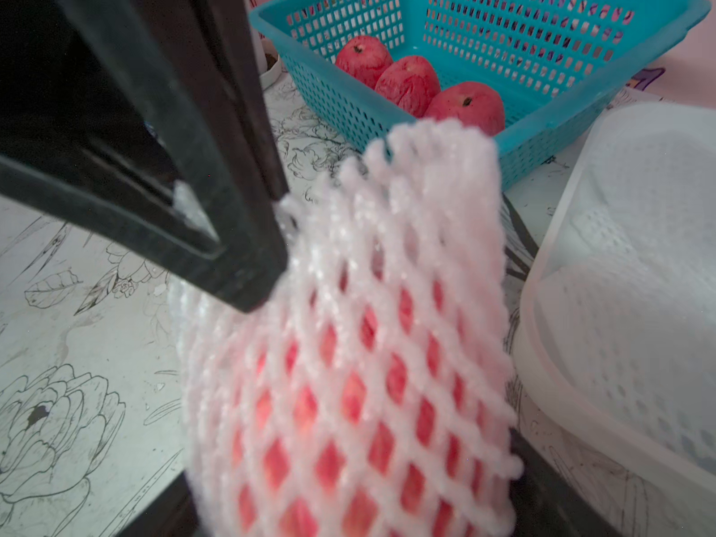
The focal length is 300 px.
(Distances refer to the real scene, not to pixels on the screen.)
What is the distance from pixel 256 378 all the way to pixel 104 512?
0.746 ft

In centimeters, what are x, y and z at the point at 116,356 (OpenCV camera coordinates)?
(-19.6, 6.7, 25.2)

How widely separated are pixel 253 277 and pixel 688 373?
0.197 meters

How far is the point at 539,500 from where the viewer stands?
6.5cm

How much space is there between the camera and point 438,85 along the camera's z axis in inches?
11.63

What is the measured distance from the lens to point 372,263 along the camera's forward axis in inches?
2.27

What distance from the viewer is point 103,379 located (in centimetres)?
24.2

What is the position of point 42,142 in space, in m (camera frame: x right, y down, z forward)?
(-0.064, -0.024, 0.062)

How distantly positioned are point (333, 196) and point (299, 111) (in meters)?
0.401

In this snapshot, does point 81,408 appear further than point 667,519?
Yes

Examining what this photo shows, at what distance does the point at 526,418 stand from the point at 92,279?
1.272 ft

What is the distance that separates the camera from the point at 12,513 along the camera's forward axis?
202mm

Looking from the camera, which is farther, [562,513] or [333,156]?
[333,156]

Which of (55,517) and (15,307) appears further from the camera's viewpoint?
(15,307)

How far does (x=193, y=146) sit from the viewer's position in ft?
0.165

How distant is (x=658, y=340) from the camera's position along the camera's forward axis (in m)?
0.146

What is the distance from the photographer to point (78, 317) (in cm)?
27.9

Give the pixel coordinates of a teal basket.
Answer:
(547, 135)
